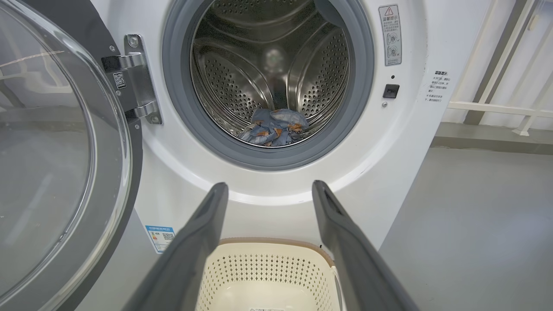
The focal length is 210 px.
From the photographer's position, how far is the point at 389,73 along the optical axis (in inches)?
11.97

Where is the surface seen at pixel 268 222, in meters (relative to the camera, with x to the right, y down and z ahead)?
(-0.013, 0.158, 0.460)

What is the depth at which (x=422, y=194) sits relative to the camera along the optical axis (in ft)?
2.557

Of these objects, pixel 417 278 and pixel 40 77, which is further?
pixel 417 278

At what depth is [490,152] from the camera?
105.8 cm

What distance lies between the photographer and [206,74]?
57.7 cm

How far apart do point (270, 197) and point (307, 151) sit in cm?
12.9

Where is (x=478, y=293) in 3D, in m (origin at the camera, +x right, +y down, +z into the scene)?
(0.484, 0.341, 0.467)

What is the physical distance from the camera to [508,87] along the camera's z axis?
104.7 centimetres

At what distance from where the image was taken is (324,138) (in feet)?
1.207

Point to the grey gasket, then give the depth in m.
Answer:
[173,86], 0.312 m

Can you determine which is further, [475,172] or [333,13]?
[475,172]

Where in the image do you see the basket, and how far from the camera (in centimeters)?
(268, 259), 47.5 centimeters

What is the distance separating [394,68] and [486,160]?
3.673 feet

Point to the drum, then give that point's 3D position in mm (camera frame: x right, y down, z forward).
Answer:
[233,73], at (-116, -213, 592)

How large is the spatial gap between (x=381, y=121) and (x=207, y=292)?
481 millimetres

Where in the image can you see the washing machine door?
[56,151]

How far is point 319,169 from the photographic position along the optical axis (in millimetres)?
405

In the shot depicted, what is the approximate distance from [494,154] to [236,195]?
1365 millimetres

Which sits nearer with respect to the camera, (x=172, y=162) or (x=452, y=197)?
(x=172, y=162)

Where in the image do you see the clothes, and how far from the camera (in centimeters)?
(274, 127), 54.1 centimeters

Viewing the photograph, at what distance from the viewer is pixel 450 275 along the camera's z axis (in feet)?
1.673
